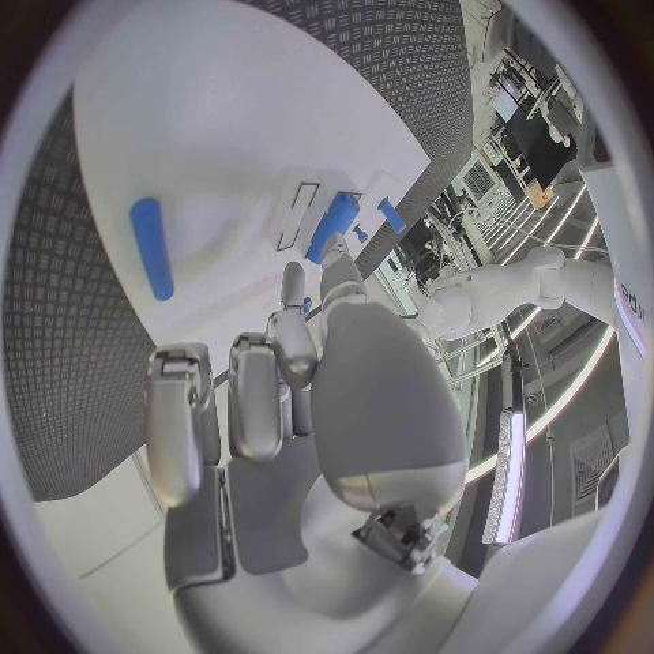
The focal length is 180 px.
Depth estimate for the board located at x=206, y=164, please. Roughly is fine.
Answer: 65 mm.
What distance is the point at x=442, y=322 from the camera at? Roughly is fine.
Answer: 315 mm.
what is distance of the point at x=448, y=301 to the camera
Roughly is fine.
Answer: 312 mm.
Work out how far the point at x=327, y=181 is from the camera's viewpoint. Roughly is fine.
Answer: 122 mm.
How far off is the point at x=181, y=191 from whoever took this picture? Roughly is fine.
Answer: 66 mm.
Out of the point at x=230, y=157 and the point at x=225, y=331, which one is the farther away?
Answer: The point at x=225, y=331.
